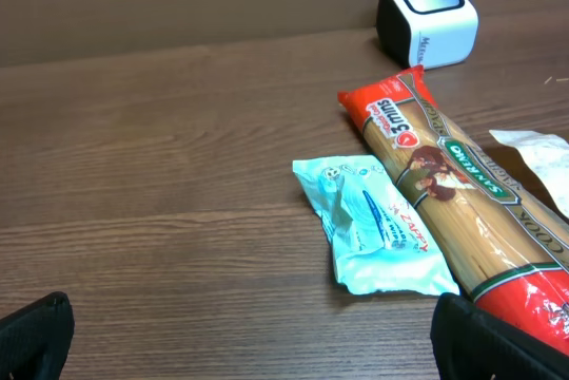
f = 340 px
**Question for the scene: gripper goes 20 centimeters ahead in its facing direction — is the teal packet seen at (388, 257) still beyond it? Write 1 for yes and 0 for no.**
0

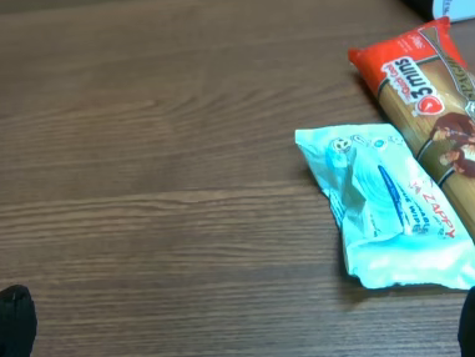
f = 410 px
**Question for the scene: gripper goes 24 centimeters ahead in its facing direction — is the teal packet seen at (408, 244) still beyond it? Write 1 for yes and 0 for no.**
0

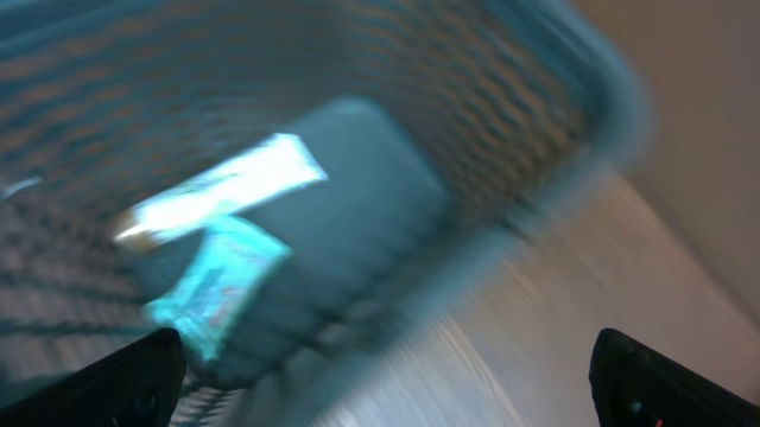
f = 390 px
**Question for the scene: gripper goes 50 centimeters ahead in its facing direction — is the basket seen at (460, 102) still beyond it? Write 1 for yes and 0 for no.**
0

